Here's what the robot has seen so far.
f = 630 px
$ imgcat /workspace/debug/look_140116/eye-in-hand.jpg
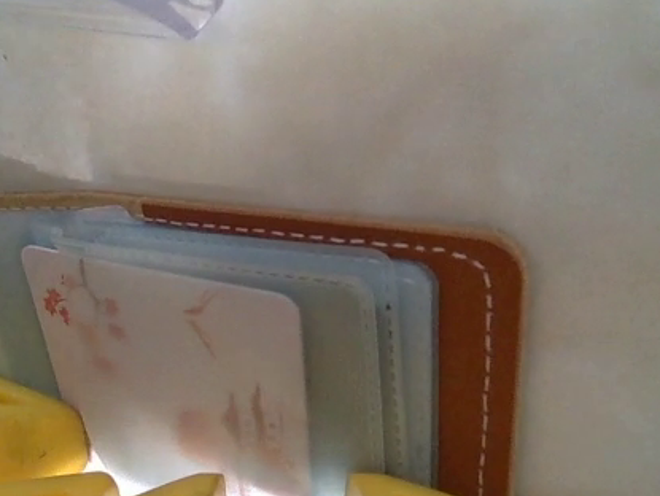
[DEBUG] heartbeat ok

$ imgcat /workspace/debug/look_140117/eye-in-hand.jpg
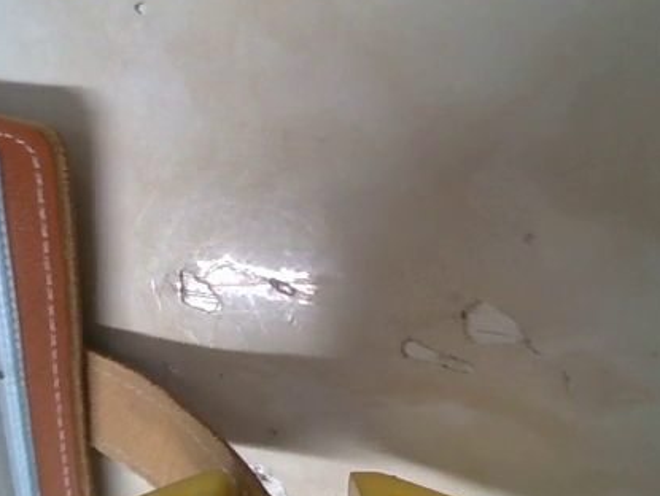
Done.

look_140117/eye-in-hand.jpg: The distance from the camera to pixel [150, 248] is 0.10 metres.
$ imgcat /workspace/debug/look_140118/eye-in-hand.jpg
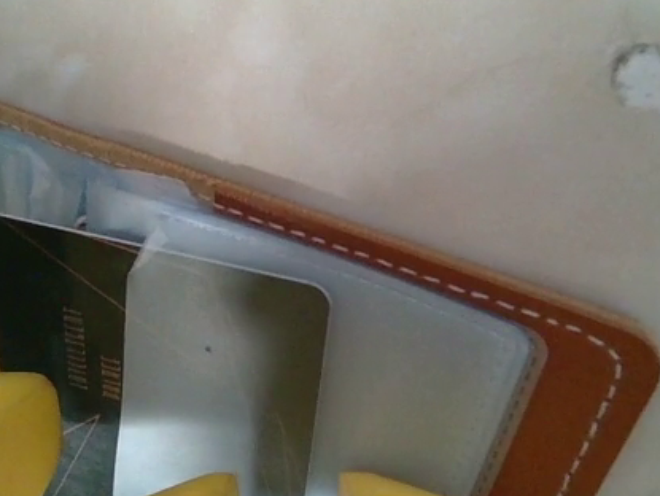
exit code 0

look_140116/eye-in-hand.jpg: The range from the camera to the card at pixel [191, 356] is 0.10 metres.
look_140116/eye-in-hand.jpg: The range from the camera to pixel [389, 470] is 0.09 metres.
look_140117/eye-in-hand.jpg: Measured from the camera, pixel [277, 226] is 0.10 metres away.
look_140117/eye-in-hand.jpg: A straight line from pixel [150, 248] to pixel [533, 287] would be 0.06 metres long.
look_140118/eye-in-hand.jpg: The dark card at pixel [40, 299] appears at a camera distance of 0.09 metres.
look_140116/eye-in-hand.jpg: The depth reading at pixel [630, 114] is 0.07 metres.
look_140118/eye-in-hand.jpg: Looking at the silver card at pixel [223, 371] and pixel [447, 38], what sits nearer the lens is pixel [447, 38].
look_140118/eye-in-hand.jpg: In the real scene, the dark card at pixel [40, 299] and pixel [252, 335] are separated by 0.03 metres, point to point.
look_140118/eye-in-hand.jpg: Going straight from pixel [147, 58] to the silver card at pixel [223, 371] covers 0.05 metres.
